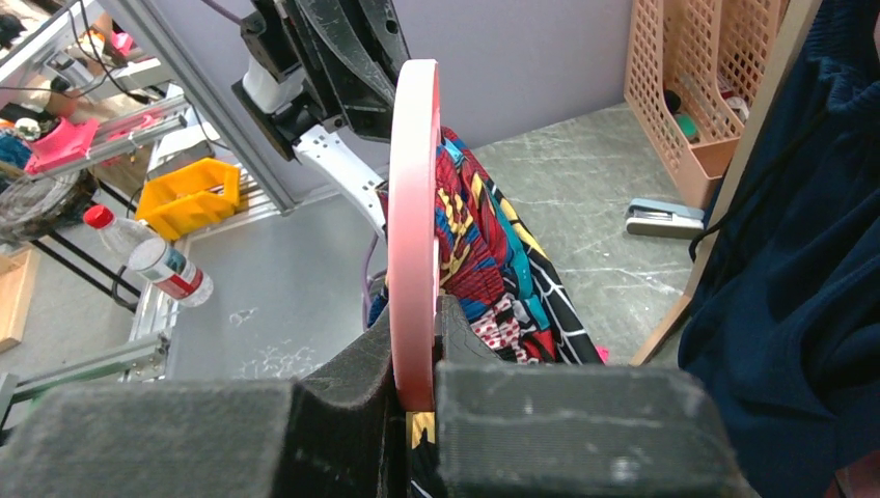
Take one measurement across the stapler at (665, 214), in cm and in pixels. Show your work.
Physical size ≈ 5.0 cm
Edge pixels: (664, 236), (666, 202)
Size in pixels = sqrt((666 - 664)^2 + (236 - 202)^2) = 34 px
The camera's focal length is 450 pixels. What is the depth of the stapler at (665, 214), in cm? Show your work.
Depth = focal length * physical size / size in pixels = 450 * 5.0 / 34 = 66.2 cm
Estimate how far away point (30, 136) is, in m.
1.102
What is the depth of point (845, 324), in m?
0.220
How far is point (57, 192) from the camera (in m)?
1.363
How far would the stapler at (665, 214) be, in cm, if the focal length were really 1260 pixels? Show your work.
Depth = focal length * physical size / size in pixels = 1260 * 5.0 / 34 = 185.3 cm
